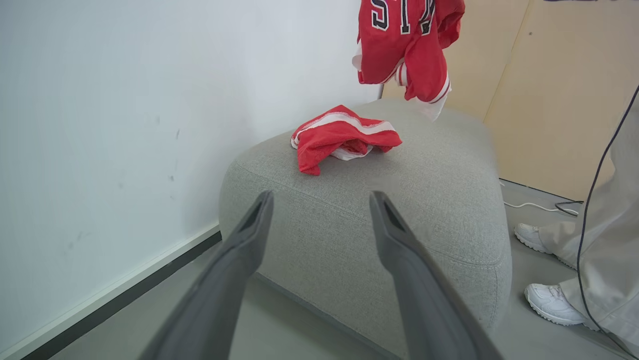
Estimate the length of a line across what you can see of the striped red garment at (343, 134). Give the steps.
Real size: about 10.8 cm
Opposite edges: (334, 107), (351, 158)
Size in pixels = sqrt((351 - 334)^2 + (158 - 107)^2) = 54 px
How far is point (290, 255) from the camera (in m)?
0.441
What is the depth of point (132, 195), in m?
0.451
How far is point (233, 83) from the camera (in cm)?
57.2
